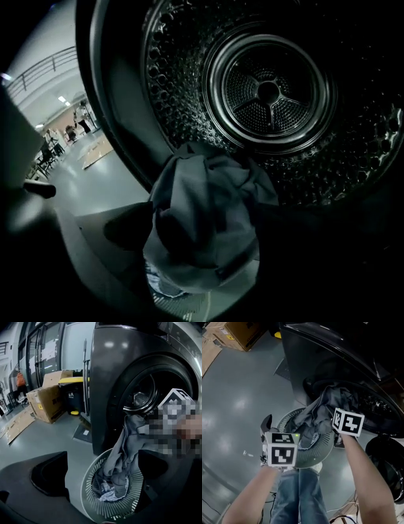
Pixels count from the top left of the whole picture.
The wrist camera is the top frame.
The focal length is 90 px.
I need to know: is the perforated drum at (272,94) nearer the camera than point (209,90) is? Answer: yes
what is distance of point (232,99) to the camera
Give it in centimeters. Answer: about 40.5 cm
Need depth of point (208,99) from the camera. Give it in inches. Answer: about 16.8 in
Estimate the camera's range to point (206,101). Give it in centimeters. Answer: about 43.5 cm
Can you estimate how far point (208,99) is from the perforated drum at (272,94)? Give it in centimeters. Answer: about 29.0 cm
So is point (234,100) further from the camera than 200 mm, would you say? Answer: yes
